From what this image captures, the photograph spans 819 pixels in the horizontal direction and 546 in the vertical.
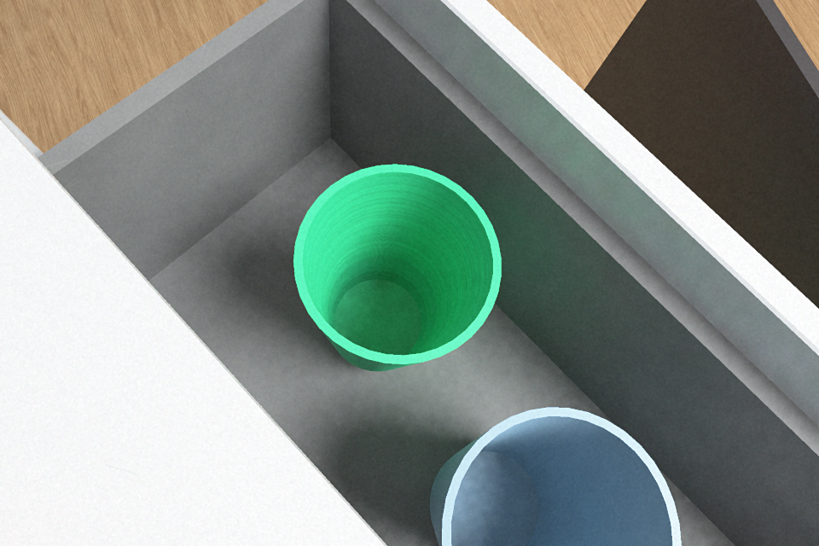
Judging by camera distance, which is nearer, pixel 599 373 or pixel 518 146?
pixel 518 146

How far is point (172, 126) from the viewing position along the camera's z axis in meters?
0.23

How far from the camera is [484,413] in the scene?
0.31m

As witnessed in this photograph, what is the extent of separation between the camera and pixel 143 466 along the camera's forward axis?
137 mm

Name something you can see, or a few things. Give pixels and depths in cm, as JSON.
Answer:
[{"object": "cup", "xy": [397, 266], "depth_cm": 30.2}]

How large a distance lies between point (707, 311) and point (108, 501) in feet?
0.61

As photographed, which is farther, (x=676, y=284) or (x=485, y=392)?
(x=485, y=392)

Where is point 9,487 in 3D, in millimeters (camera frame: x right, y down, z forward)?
(-87, 47, 133)

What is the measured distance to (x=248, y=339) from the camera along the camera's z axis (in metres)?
0.31

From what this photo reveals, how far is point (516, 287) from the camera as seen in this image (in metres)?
0.29

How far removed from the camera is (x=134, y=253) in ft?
0.91

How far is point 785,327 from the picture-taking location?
0.18m

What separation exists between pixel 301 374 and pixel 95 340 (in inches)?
6.62

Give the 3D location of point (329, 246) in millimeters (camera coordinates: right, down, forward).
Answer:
(-32, -11, 248)

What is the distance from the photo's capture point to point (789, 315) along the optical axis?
183mm

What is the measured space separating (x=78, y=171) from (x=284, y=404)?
0.15m

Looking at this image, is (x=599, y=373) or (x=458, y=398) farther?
(x=458, y=398)

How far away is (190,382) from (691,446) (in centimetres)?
22.1
